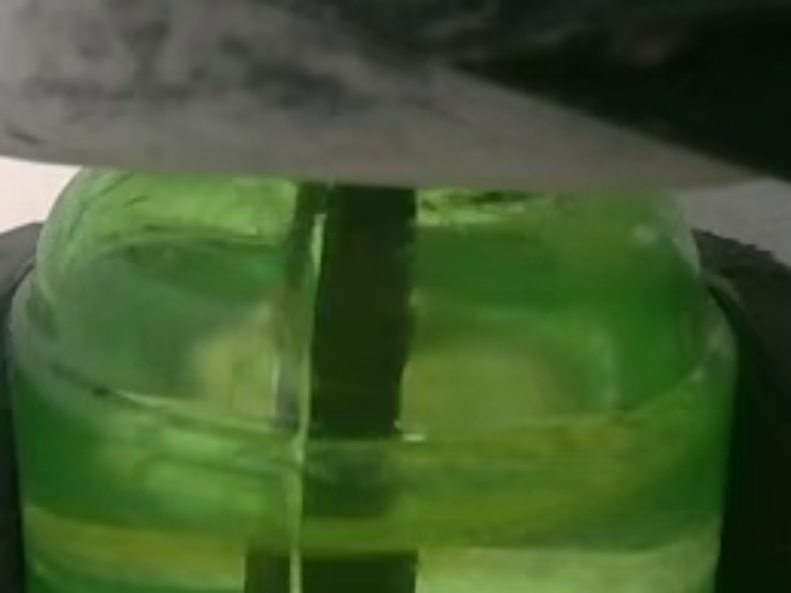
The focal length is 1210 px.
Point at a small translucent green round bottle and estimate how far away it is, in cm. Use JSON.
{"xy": [377, 453], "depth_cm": 6.0}
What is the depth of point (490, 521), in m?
0.06
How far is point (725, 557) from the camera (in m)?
0.07
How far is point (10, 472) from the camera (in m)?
0.07
